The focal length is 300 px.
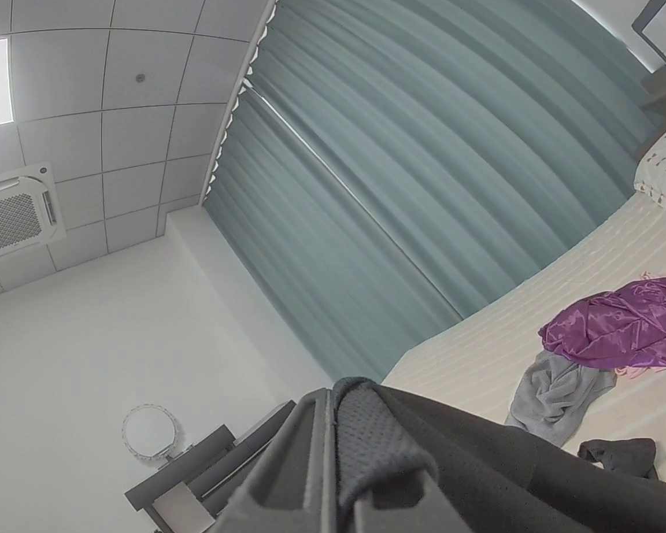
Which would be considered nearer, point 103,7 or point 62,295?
point 103,7

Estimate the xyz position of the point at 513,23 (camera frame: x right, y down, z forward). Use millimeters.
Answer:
(901, -1169, 1054)

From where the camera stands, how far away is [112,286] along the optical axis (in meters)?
2.712

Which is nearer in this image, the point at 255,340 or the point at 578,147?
the point at 578,147

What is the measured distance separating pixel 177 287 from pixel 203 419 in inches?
55.16

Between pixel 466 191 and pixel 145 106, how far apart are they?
7.650 ft

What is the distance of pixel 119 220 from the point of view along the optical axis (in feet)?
8.559

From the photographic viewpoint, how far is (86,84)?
1.364 meters

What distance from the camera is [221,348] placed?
2.940 meters

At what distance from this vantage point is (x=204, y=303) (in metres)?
3.104

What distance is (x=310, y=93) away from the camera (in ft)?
6.317

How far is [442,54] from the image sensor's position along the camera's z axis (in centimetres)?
133.0

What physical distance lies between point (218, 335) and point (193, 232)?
3.783 ft

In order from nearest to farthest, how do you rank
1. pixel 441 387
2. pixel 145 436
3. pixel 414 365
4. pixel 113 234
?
pixel 441 387 < pixel 414 365 < pixel 145 436 < pixel 113 234

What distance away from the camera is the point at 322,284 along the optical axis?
8.400 ft

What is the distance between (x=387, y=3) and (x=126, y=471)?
12.924ft

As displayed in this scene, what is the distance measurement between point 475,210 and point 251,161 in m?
1.940

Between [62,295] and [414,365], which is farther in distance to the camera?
[62,295]

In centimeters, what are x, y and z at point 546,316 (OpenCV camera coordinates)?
(67.7, 17.0, 83.4)

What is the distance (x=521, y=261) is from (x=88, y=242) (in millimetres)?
3652

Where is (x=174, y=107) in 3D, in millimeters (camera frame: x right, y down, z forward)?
(-1288, -1268, 2043)

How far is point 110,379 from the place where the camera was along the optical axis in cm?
228.5

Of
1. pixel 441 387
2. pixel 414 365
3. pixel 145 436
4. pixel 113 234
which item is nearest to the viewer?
pixel 441 387
